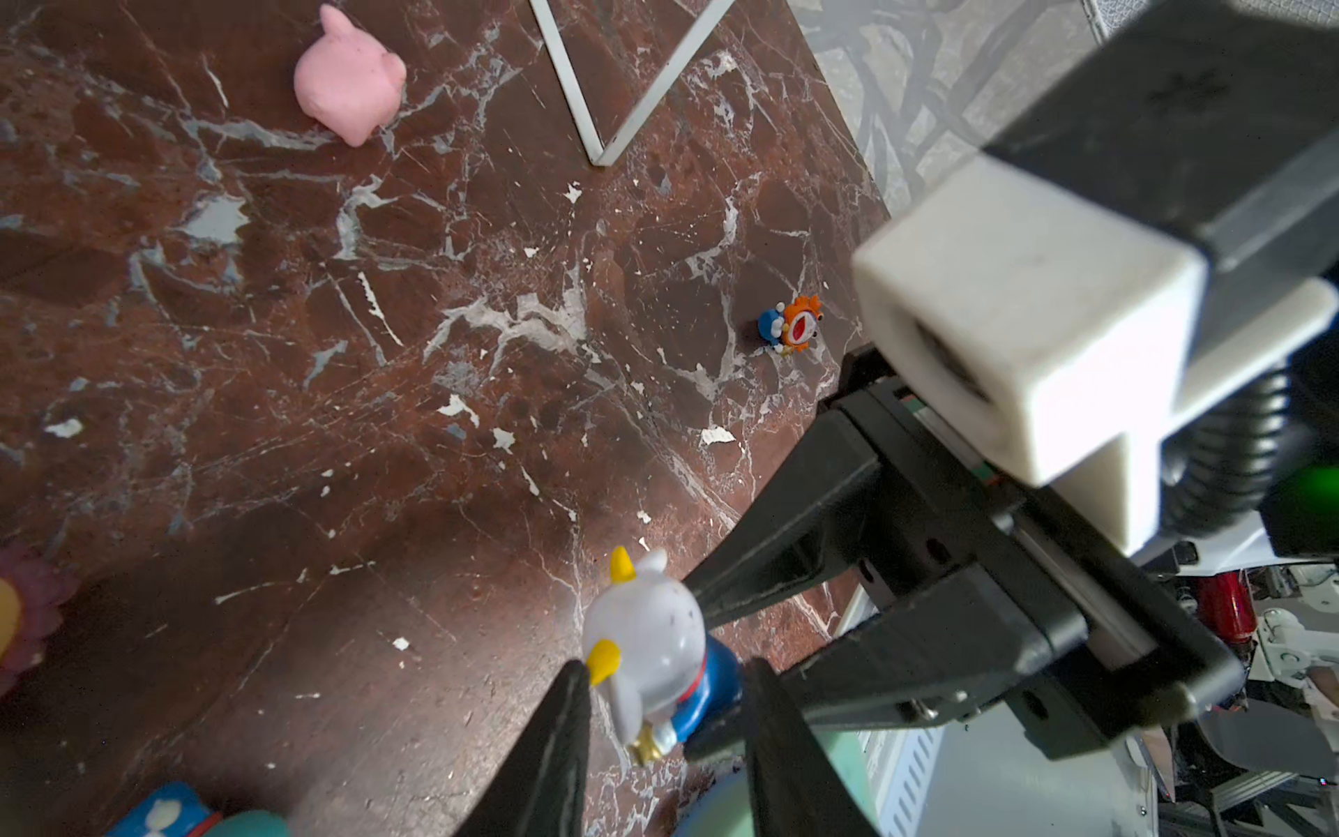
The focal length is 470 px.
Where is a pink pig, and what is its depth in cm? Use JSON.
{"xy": [346, 77], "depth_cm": 18.6}
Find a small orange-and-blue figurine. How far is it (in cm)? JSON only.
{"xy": [788, 323], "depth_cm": 33.5}
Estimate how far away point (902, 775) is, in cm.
31.9
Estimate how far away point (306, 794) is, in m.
0.15
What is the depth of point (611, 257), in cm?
27.8
